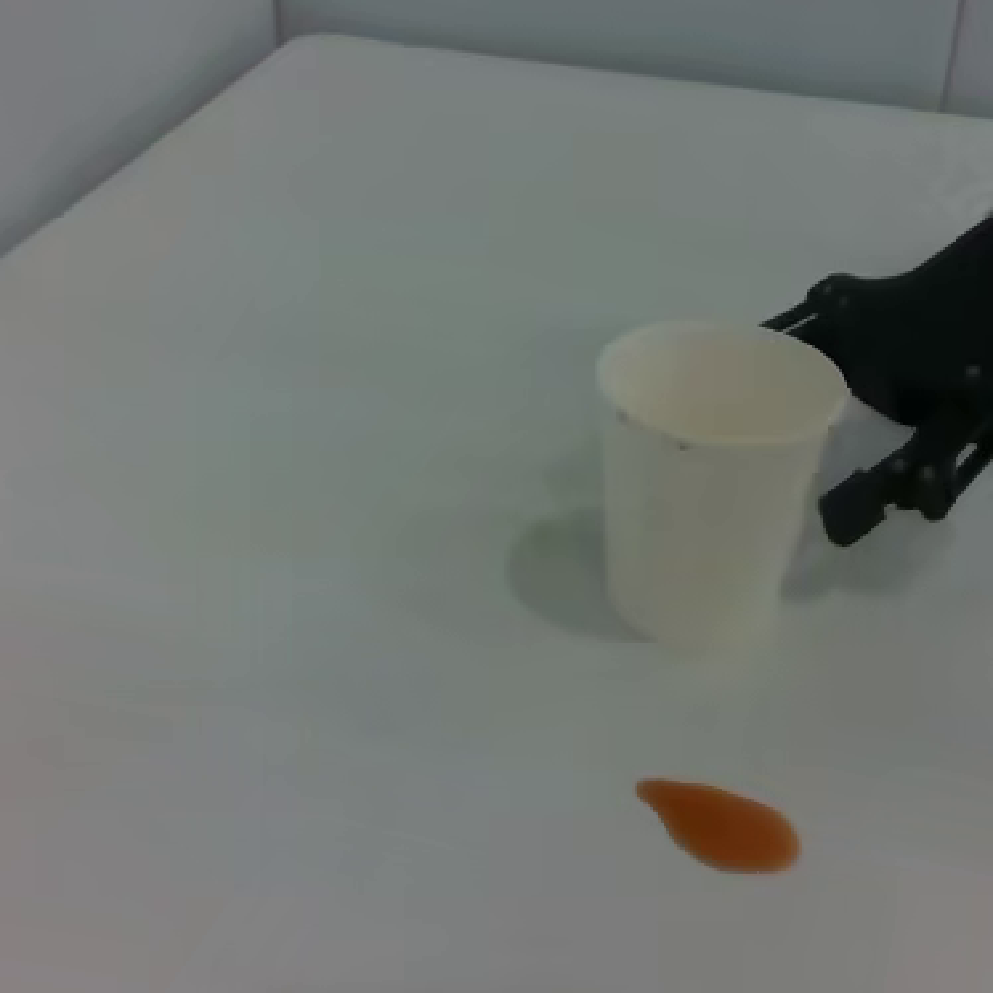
Question: Let's figure out how wide the white cup located at (720, 410) is.
Answer: 58mm

Question: I'd like the real length of the white cup located at (720, 410), please.
Answer: 96mm

